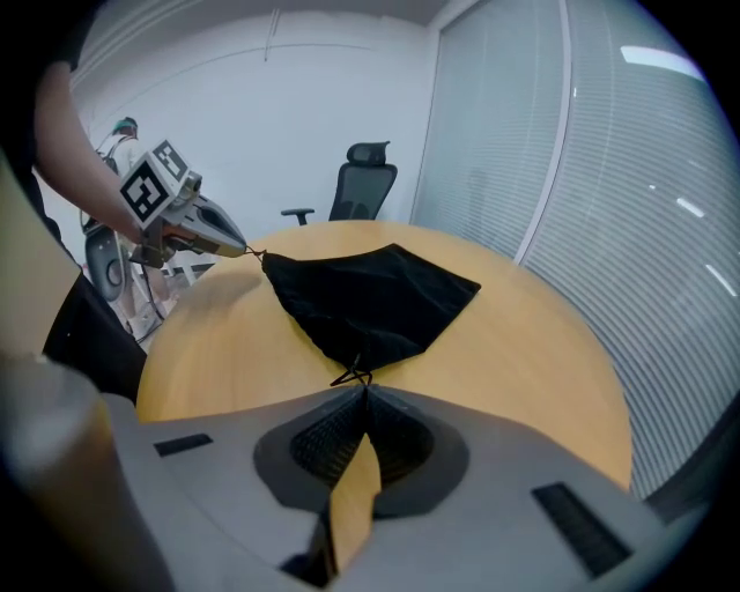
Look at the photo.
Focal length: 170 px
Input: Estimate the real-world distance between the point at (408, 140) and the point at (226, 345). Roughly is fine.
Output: 170 cm
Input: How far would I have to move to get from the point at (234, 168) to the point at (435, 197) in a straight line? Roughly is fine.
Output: 168 cm
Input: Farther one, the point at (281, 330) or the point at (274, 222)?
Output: The point at (274, 222)
